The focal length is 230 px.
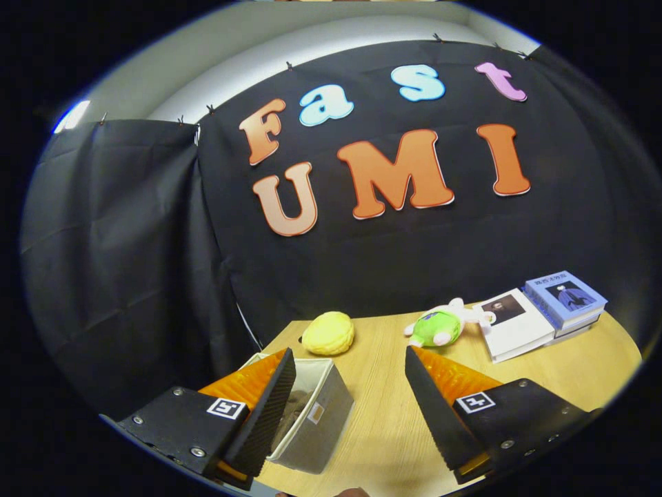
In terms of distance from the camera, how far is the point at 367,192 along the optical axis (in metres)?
0.78

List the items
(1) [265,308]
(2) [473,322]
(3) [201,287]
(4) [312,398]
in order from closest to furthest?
(4) [312,398] → (2) [473,322] → (3) [201,287] → (1) [265,308]

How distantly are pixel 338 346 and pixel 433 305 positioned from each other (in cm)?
42.2

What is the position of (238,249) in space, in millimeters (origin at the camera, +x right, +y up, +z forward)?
(-469, -2, 1079)

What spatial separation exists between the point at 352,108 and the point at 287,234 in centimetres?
65.7

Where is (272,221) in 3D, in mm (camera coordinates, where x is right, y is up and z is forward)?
(-261, 135, 971)

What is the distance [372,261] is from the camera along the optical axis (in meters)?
0.83

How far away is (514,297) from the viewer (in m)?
0.49

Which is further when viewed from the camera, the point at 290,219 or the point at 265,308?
the point at 265,308

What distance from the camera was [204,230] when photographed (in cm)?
102.1

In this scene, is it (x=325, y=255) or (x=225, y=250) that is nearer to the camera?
(x=325, y=255)

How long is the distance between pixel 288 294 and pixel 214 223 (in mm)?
597

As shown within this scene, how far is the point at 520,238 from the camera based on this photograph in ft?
1.95

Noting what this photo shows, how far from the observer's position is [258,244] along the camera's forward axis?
103.2 cm

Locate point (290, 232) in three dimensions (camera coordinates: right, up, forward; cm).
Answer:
(-17.1, 7.9, 94.4)

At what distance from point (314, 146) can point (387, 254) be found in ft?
1.84

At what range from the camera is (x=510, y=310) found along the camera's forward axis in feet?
1.49

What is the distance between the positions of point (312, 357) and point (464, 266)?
2.048ft

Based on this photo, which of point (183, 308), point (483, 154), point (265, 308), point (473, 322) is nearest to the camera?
point (473, 322)

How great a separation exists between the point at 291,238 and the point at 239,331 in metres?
0.62

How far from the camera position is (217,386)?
8.6 centimetres

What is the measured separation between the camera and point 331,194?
0.84 metres
